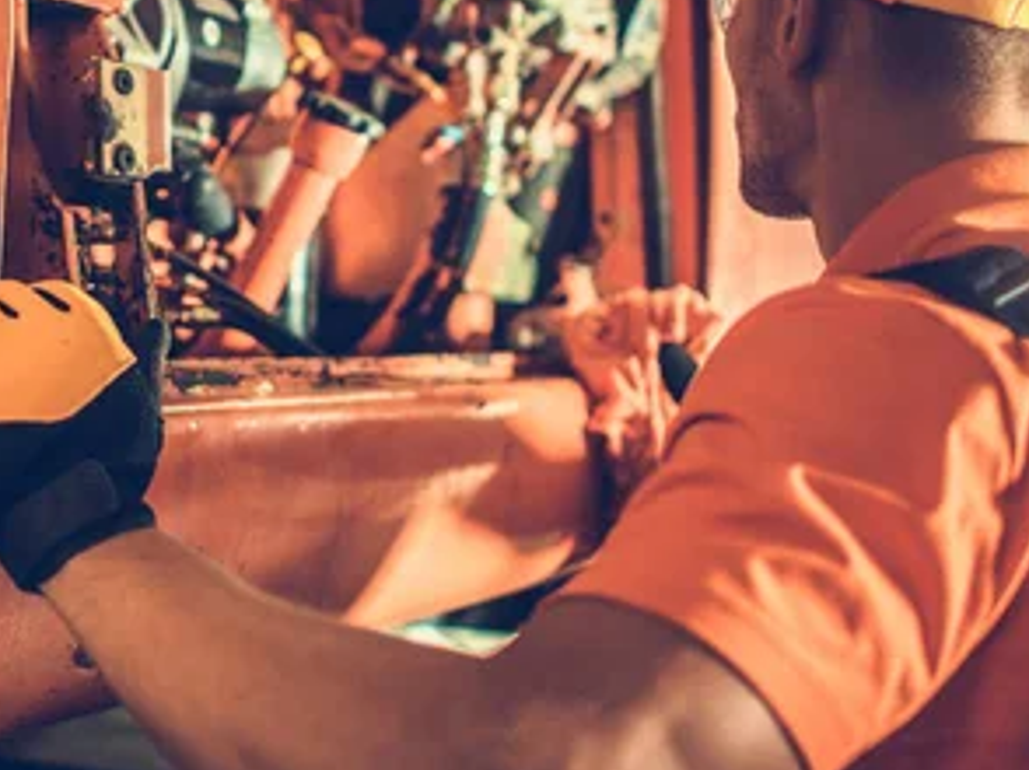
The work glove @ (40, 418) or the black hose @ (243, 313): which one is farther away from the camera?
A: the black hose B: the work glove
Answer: A
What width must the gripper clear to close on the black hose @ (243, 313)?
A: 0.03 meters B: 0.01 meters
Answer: A
